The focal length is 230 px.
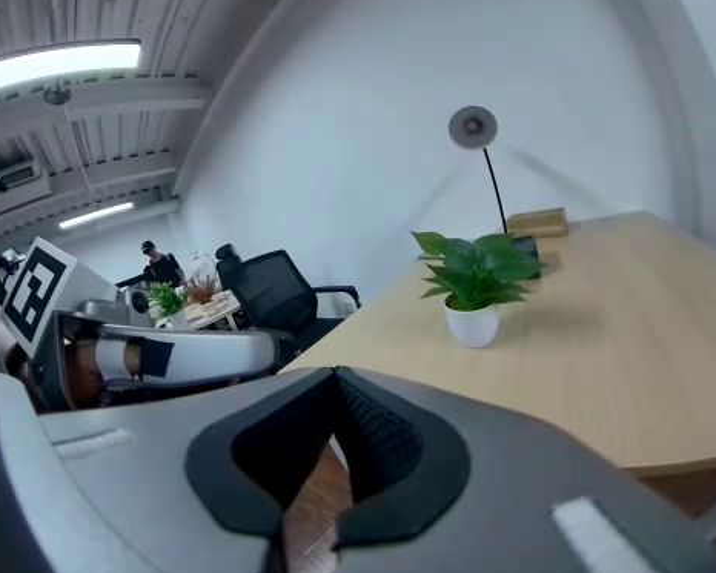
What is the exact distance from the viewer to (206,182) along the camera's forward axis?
7.593 feet

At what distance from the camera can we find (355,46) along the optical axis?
33.17 inches

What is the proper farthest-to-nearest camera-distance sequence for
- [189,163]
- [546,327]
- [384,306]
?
[189,163], [384,306], [546,327]

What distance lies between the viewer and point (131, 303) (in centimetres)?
12.4

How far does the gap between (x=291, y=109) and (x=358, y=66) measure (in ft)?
1.885

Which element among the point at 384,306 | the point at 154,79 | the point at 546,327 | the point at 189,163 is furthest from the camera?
the point at 189,163

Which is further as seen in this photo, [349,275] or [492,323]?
[349,275]

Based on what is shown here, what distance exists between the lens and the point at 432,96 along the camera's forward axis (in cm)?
81.9

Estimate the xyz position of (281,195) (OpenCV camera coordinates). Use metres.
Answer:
(-0.590, -0.701, 1.652)

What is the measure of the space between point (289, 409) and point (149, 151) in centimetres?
403.3

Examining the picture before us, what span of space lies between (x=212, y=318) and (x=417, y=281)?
1.022 metres

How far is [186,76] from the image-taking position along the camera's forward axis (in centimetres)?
134.4

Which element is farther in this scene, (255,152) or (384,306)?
(255,152)

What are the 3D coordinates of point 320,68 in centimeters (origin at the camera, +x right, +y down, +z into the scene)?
(-19.9, -126.6, 99.6)

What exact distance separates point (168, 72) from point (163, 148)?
59.85 inches

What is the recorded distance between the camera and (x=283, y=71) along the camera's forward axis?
1.122m

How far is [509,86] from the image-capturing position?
644 millimetres

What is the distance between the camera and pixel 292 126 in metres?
1.298

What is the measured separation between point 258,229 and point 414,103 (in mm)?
1706

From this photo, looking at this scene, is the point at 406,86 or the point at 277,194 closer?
the point at 406,86

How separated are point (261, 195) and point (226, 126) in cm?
84.4

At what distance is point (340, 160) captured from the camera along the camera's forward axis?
4.047 ft

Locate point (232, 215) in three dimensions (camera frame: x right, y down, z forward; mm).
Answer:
(-1360, -750, 2226)
